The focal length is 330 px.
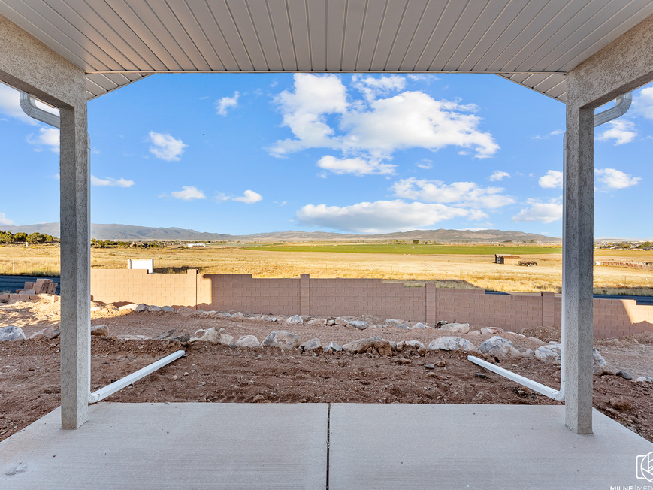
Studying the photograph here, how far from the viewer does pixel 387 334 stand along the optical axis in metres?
6.89

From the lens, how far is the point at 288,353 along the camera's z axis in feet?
16.0

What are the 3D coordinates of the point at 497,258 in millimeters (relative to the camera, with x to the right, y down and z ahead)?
(10715, 905, 20856)

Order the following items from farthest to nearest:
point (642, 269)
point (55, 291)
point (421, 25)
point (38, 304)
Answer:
point (642, 269)
point (55, 291)
point (38, 304)
point (421, 25)

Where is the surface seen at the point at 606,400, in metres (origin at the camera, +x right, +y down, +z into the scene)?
(2.67, 1.49, 3.19)

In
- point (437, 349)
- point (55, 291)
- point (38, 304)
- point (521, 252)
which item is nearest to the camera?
point (437, 349)

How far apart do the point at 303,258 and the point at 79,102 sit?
69.8ft

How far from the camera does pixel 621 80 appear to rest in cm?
202

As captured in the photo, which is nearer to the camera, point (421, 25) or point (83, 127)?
point (421, 25)

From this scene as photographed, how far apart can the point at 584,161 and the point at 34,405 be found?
494 centimetres

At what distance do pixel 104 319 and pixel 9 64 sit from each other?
7.29 metres

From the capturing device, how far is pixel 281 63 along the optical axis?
2309 millimetres

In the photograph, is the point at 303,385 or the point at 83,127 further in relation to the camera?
the point at 303,385

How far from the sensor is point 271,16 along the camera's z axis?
183cm

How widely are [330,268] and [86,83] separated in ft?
59.9

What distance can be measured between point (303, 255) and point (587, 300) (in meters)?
22.4

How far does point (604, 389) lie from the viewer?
3540 mm

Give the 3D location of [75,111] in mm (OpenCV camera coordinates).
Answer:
(-1732, -917, 2309)

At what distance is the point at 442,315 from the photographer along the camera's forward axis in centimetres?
987

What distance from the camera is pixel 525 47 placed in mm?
2131

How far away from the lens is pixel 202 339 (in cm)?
527

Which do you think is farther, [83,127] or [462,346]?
[462,346]

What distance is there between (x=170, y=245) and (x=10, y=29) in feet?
73.0
